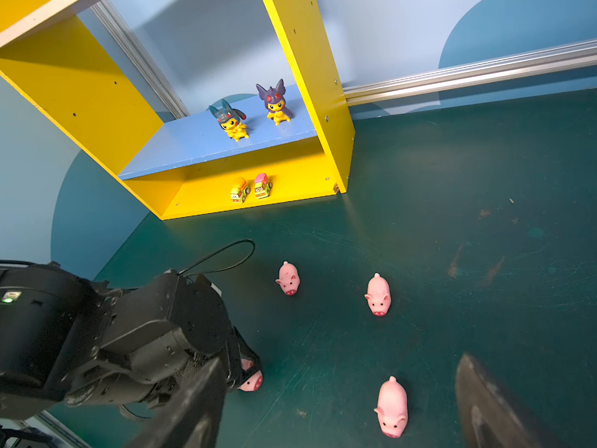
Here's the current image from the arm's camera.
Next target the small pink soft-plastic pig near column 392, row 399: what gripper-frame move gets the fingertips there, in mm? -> right: 64 mm, down: 204 mm and forward: 121 mm
